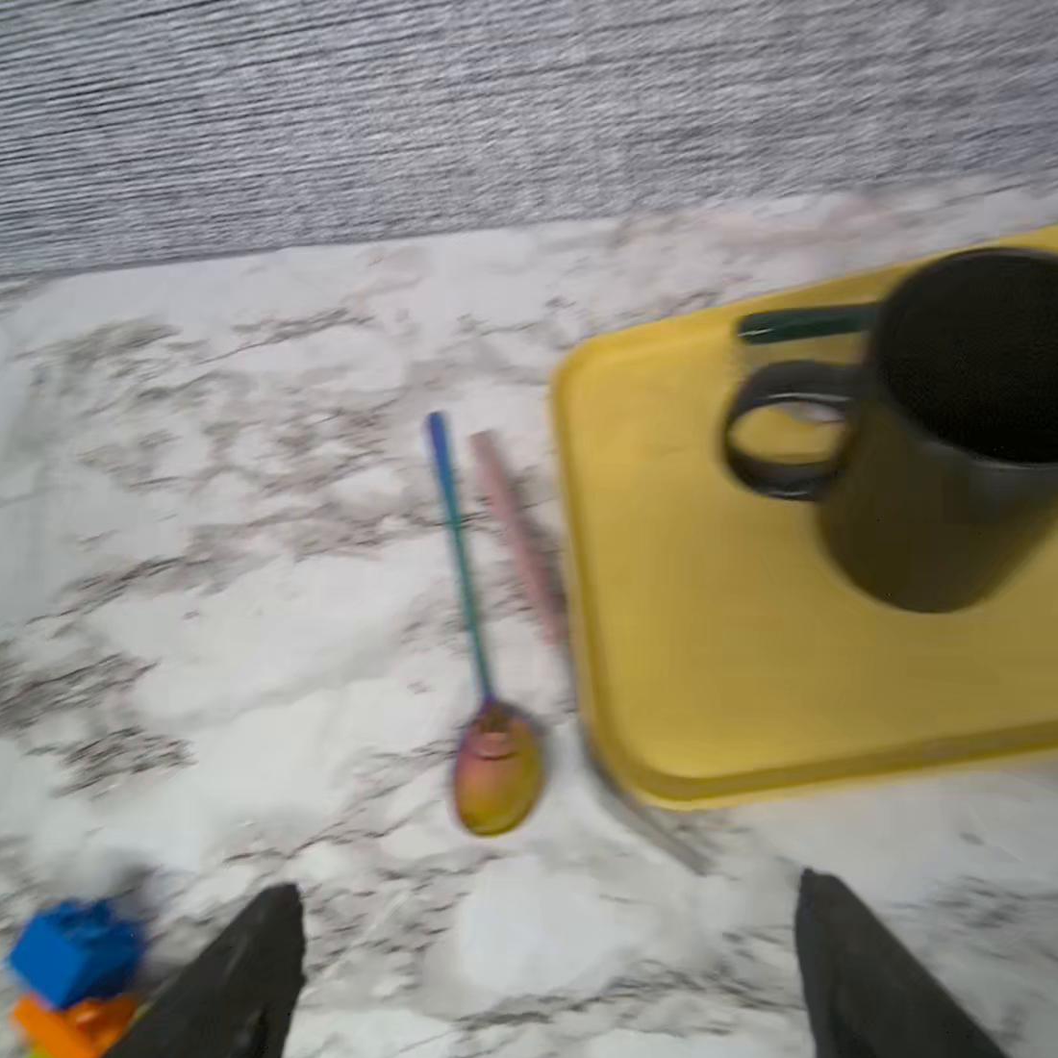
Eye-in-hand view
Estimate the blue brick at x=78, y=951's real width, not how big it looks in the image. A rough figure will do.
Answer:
Approx. 4 cm.
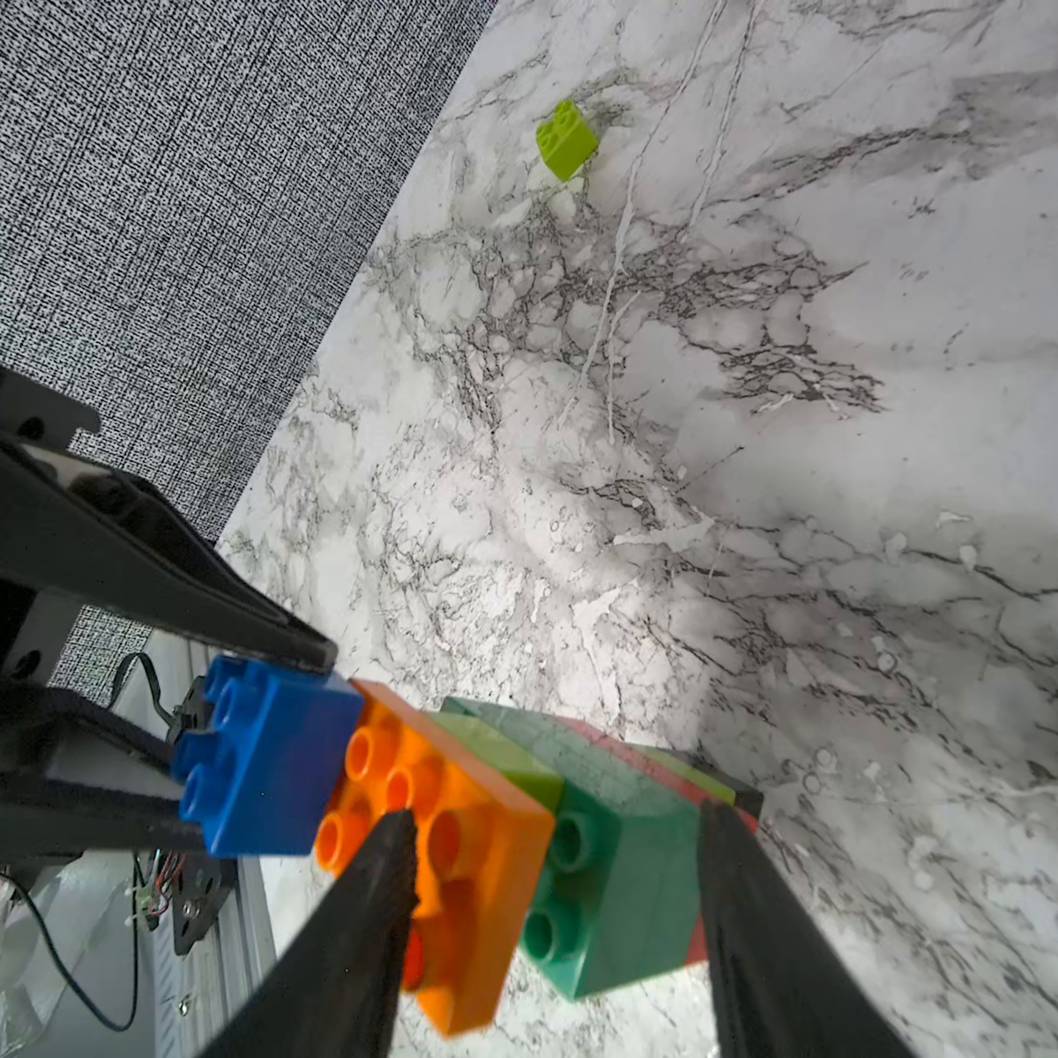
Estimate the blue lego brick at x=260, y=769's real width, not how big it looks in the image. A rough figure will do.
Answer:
Approx. 3 cm.
